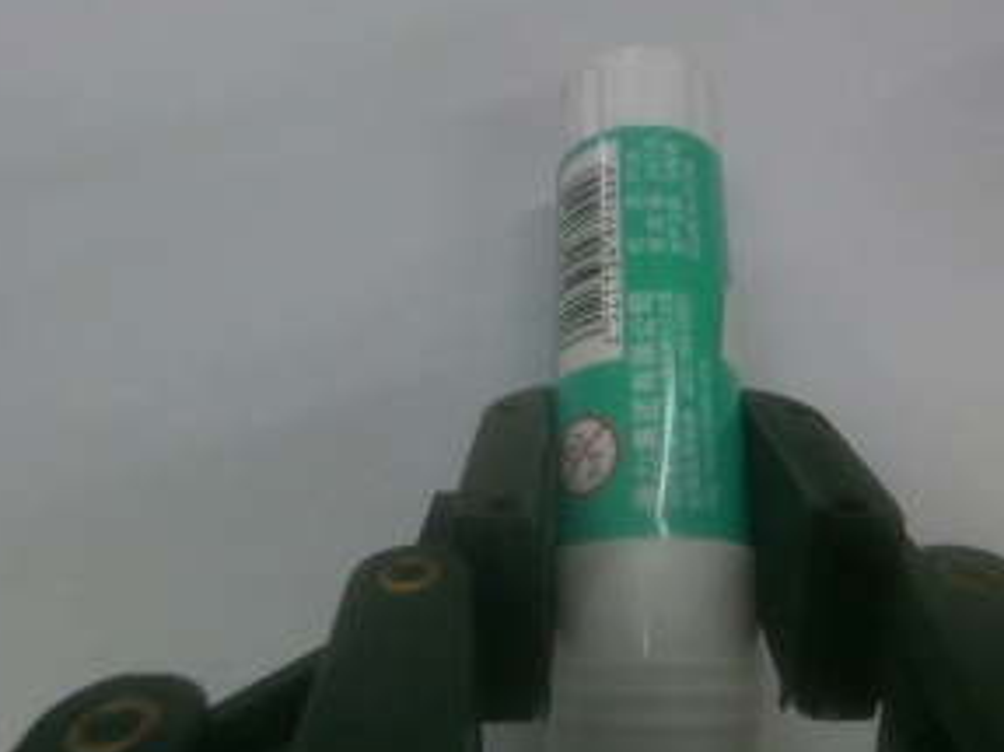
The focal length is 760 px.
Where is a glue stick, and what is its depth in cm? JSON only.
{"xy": [652, 718], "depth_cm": 7.8}
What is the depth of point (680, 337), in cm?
8.7
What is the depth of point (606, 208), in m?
0.094
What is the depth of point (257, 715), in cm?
6.5
